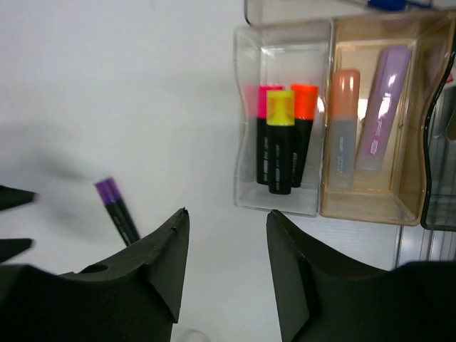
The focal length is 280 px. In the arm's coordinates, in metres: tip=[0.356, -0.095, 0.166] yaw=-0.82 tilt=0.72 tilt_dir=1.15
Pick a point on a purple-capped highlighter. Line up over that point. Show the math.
Purple-capped highlighter: at (395, 58)
Where the gripper would land: (276, 167)
Gap right in the picture ≈ 0.101 m
Gap up in the picture ≈ 0.101 m
Picture right, in the arm's axes = (cos(yaw), sin(yaw)) = (cos(-0.82), sin(-0.82)) = (0.682, -0.731)
Picture up, in the arm's axes = (-sin(yaw), cos(yaw)) = (0.731, 0.682)
Move = gap right · picture right + gap up · picture up = 0.101 · (0.682, -0.731) + 0.101 · (0.731, 0.682) = (0.143, -0.005) m
Goal = tip + move = (0.356, -0.095) + (0.143, -0.005) = (0.499, -0.100) m
Distance to move = √(0.143² + (-0.005)²) = 0.143 m
Lined up before the move (within 0.02 m)? 0.143 ≥ 0.02, so no
